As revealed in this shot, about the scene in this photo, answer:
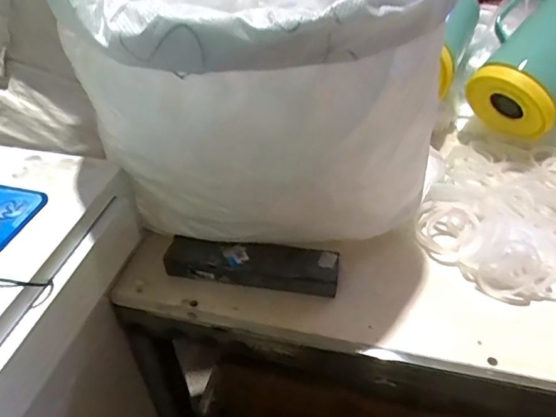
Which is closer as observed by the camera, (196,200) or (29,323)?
(29,323)

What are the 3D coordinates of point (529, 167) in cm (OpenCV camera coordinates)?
(41.8, -6.7, 82.4)

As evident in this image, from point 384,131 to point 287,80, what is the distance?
0.171 metres

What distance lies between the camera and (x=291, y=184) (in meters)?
0.456

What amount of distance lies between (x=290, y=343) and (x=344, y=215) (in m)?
0.152

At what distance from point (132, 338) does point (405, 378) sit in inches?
12.99

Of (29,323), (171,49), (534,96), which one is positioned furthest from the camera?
(534,96)

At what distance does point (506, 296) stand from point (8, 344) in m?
0.512

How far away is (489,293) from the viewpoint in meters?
0.573

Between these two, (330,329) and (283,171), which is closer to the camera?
(283,171)

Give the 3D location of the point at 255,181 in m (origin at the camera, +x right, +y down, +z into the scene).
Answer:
(-0.021, -0.025, 0.461)

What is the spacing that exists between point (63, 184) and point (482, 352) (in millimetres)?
483

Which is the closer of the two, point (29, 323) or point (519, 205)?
point (29, 323)

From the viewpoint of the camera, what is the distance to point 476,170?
30.71 inches

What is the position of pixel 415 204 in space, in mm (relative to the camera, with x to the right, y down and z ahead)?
(175, -5, 629)

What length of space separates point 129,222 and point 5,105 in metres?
0.413

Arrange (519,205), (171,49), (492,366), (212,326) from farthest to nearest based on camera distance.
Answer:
(519,205), (212,326), (492,366), (171,49)

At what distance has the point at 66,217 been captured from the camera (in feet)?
1.671

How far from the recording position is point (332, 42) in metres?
0.348

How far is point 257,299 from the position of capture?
555 mm

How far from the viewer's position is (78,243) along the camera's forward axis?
1.658 ft

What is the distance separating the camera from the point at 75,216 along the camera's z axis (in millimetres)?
507

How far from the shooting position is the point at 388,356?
508mm
